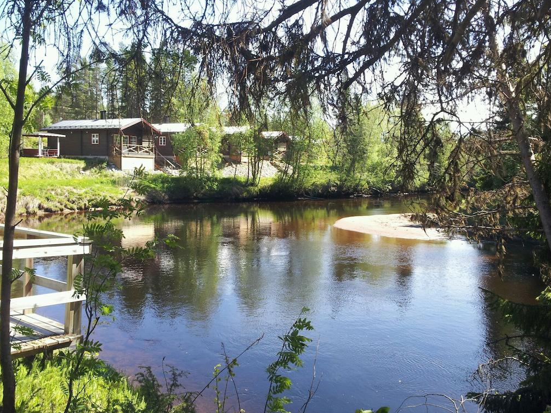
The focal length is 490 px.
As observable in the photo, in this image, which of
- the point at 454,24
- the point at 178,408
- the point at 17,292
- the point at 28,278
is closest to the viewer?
the point at 454,24

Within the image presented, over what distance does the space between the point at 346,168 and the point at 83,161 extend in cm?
3839

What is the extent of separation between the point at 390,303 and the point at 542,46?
8.90 metres

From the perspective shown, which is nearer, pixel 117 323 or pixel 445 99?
pixel 445 99

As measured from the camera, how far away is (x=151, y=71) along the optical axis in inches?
131

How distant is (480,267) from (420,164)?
43.0 ft

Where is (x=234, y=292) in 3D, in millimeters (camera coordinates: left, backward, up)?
(1053, -12628, -2241)

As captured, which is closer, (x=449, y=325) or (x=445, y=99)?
(x=445, y=99)

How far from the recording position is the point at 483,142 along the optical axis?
5.42 m

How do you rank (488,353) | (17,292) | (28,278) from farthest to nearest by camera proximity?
(17,292) > (488,353) > (28,278)

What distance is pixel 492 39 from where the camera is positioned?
379cm

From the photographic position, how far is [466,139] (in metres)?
5.74

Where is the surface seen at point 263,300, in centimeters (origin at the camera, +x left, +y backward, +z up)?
(28, -1196, -233)

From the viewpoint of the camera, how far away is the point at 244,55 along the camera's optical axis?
11.1 feet

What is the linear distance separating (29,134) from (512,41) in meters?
3.94

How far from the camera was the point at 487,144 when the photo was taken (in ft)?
16.8

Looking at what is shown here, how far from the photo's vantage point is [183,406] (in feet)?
15.3

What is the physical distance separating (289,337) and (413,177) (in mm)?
1713

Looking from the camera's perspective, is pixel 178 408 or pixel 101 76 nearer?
pixel 101 76

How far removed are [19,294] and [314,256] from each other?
1009 cm

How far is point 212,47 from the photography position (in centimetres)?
331

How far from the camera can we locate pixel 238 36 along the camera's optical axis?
3272 millimetres

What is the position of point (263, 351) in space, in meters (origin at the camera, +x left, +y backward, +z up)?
(0.22, -8.87, -2.64)
